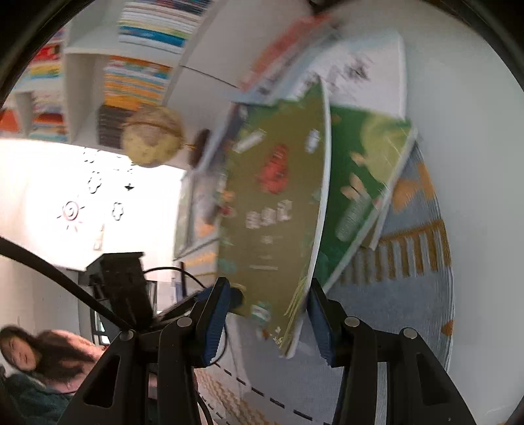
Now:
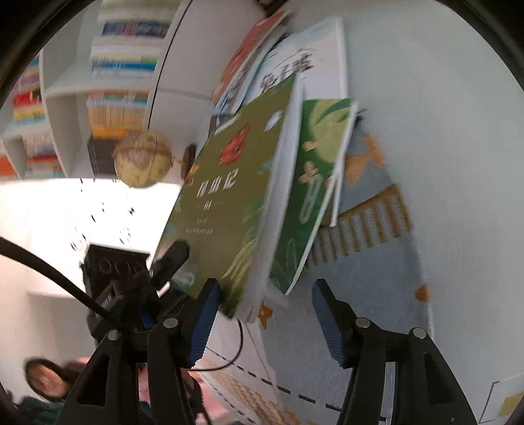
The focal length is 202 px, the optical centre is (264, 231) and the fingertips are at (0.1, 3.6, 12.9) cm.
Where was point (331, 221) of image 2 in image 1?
[371, 243]
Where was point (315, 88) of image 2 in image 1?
[371, 101]
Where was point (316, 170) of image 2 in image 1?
[363, 187]
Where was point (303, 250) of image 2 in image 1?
[334, 268]
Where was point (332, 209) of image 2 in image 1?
[374, 231]
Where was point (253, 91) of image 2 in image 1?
[296, 86]
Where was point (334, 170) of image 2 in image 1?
[383, 192]
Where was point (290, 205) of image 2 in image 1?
[327, 217]
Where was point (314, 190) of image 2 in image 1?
[358, 208]
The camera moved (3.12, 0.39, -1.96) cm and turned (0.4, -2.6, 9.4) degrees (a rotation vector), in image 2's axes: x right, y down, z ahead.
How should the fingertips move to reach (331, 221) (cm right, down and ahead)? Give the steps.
Match in image 1: (371, 243)
Lens distortion: too large to triangulate
Depth ≈ 14.1 cm
Right of the camera ≈ 4.9 cm
Down from the camera ≈ -0.8 cm
Offset = (right, down, depth) - fingertips = (4.9, -0.8, 14.1) - (0.1, 3.6, 12.9) = (4.8, -4.4, 1.2) cm
Between the fingers? no
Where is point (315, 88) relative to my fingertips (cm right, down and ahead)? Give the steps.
Match in image 1: (371, 101)
Lens distortion: too large to triangulate
Depth ≈ 14.3 cm
Right of the camera ≈ 4.6 cm
Down from the camera ≈ -12.8 cm
Offset = (right, down, depth) - fingertips = (4.6, -12.8, 14.3) - (0.1, 3.6, 12.9) = (4.5, -16.4, 1.4) cm
Between the fingers? no
